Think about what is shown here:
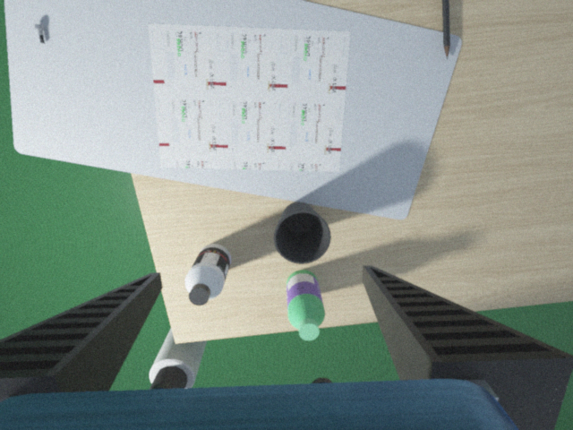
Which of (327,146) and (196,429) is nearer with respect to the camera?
(196,429)

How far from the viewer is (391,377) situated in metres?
1.805

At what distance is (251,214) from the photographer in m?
0.566

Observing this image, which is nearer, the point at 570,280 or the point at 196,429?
the point at 196,429

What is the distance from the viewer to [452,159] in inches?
21.48

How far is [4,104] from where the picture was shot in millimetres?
1316

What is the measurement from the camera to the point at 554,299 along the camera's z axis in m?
0.637

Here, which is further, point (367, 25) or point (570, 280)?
point (570, 280)

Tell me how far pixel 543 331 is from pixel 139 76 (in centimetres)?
219.8

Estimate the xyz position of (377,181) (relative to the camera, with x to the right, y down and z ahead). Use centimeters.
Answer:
(15.5, -5.7, 55.2)

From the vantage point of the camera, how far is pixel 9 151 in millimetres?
1375

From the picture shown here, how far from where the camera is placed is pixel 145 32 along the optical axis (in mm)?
474

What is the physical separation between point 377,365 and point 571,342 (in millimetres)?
1064

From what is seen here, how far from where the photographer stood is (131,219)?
148.1 centimetres

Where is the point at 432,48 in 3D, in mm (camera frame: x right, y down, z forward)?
(222, -252, 491)

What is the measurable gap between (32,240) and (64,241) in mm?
142

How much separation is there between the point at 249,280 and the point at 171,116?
31.5 centimetres
